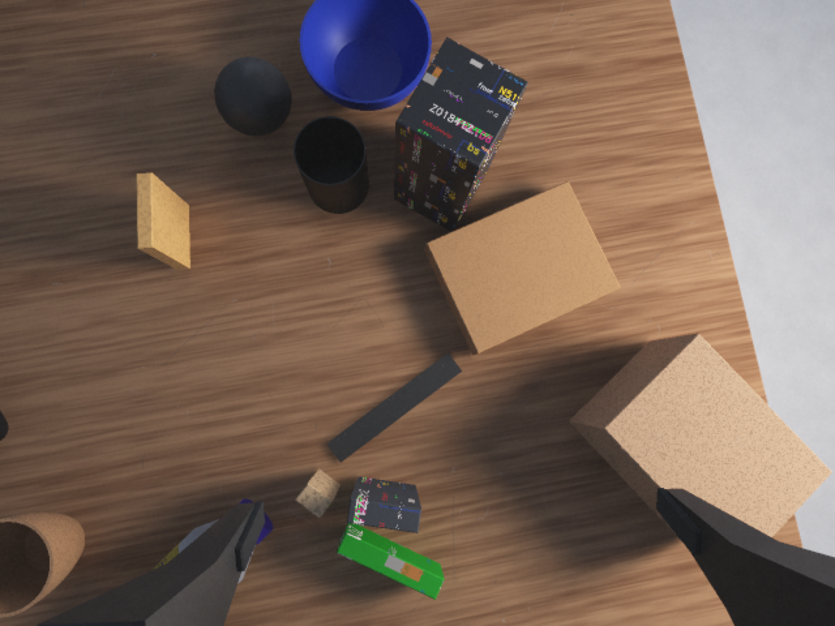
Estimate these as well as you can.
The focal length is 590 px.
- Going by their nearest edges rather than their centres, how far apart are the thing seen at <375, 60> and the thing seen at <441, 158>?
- 26 millimeters
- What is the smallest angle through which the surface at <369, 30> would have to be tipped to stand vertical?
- 44 deg
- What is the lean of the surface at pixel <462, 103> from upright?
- 90 deg
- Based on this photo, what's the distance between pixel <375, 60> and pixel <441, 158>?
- 186 millimeters
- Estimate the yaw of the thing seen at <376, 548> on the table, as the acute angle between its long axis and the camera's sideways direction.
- 25 deg
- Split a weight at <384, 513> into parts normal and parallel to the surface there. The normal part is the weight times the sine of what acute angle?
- 90 deg
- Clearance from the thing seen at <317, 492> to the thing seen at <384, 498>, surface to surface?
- 12 millimeters
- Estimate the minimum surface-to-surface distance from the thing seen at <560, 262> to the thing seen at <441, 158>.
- 4 millimeters
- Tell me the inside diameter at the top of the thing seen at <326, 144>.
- 47 millimeters
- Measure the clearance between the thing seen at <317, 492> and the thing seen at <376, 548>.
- 21 millimeters
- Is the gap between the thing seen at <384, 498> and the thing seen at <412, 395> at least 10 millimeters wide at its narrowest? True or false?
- true
